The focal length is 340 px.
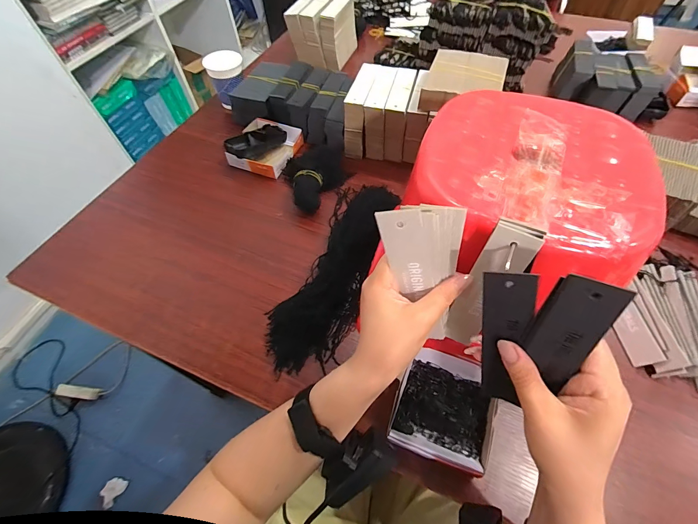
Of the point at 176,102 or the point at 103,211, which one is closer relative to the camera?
the point at 103,211

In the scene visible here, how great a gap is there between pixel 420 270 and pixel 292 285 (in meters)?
0.265

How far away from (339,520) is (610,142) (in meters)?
0.553

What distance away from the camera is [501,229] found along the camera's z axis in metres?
0.232

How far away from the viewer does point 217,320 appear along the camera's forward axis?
45.6 centimetres

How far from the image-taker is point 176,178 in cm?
59.3

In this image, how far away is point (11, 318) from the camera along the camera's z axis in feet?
3.775

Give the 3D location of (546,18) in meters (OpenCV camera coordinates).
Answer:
(0.349, -0.429, 0.595)

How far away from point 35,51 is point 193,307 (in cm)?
104.4

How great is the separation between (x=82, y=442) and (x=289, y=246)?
3.487 ft

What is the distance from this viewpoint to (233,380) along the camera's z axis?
1.341ft

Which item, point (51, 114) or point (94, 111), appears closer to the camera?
point (51, 114)

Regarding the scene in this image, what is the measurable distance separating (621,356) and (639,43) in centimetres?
83.1

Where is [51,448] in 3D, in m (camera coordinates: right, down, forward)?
(-0.888, 0.557, 1.007)

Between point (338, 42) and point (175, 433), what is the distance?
1.194 meters

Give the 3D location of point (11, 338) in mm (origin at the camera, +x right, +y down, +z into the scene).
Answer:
(-1166, 266, 1168)

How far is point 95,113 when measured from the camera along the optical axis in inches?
49.48

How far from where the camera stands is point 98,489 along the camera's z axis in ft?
3.175

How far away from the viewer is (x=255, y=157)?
60.2 centimetres

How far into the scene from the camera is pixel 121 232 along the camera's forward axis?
1.766 feet

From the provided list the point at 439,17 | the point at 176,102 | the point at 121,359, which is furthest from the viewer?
the point at 176,102

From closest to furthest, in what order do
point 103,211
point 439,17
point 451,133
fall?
1. point 451,133
2. point 103,211
3. point 439,17

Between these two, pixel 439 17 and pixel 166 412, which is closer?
pixel 439 17
